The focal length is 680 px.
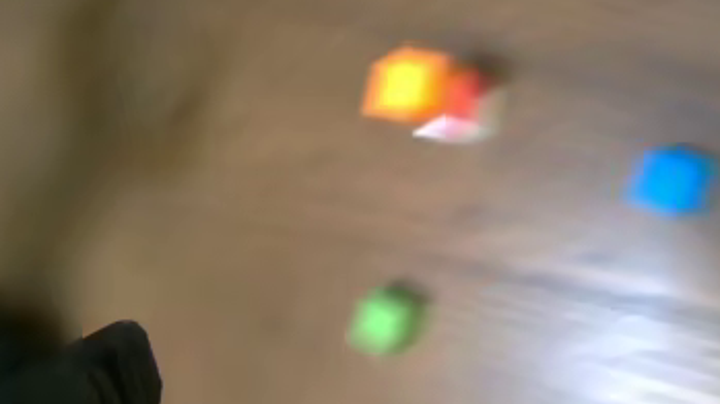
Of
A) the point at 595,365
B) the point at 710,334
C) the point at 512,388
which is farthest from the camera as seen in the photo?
the point at 512,388

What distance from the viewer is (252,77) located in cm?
46.4

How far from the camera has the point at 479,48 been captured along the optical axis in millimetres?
377

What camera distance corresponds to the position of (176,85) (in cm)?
50.2

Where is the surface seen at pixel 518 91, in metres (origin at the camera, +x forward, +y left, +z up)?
(0.362, -0.088, 0.061)

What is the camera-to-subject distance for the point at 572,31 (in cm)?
34.8

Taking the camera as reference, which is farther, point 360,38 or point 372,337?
point 360,38

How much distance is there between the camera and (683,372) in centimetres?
30.7

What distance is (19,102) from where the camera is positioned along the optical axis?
59.2 cm

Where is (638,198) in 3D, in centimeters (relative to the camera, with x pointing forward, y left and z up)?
(32.3, -14.0, 0.1)

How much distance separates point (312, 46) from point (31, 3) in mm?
291

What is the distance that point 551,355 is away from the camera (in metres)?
0.342

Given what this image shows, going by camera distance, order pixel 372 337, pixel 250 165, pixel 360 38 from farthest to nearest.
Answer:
1. pixel 250 165
2. pixel 360 38
3. pixel 372 337

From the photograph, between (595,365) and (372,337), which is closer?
(595,365)

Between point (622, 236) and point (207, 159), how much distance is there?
0.282 meters

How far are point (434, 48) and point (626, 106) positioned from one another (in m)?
0.120

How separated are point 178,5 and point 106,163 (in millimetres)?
128

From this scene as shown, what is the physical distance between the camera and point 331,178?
42.4 centimetres

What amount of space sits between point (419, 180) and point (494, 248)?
0.060 metres

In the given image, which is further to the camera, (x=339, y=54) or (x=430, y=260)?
(x=339, y=54)

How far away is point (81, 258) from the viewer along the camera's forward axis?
0.537 meters

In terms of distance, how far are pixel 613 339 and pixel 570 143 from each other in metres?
0.103

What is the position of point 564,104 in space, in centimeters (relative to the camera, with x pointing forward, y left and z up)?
(34.7, -10.9, 5.2)
